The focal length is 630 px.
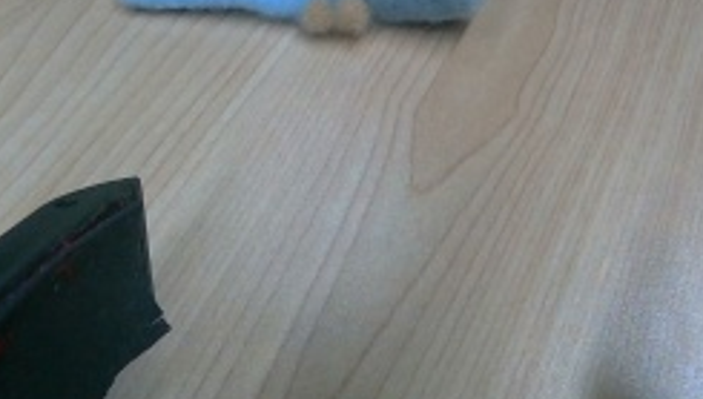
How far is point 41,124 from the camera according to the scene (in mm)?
162

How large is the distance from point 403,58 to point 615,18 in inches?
2.35

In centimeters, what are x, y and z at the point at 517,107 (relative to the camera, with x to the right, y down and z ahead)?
(4.1, -2.3, 15.1)

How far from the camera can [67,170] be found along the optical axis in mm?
153

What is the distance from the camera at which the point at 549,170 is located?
0.139 meters

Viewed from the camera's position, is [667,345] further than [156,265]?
No

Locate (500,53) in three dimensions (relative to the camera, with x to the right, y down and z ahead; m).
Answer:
(0.039, -0.039, 0.162)

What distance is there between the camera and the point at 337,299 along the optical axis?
0.417 ft

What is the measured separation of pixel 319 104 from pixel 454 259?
54 mm

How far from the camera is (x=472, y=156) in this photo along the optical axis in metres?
0.144

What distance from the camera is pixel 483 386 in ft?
0.375

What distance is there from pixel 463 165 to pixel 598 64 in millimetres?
48

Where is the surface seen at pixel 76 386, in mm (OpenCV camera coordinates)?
(-32, 22, 75)

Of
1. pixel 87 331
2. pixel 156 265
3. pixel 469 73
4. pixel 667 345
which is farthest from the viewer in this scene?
pixel 469 73

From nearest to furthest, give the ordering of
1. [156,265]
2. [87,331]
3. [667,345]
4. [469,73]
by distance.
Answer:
1. [87,331]
2. [667,345]
3. [156,265]
4. [469,73]

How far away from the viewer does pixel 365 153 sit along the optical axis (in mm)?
147

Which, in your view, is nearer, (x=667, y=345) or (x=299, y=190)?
(x=667, y=345)

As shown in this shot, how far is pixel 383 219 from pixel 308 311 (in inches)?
1.02

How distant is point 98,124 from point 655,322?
137mm

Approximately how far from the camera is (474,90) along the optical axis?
155 millimetres

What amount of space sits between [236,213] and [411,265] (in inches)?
1.62

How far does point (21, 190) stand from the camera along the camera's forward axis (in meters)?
0.151

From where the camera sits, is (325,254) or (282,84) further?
(282,84)
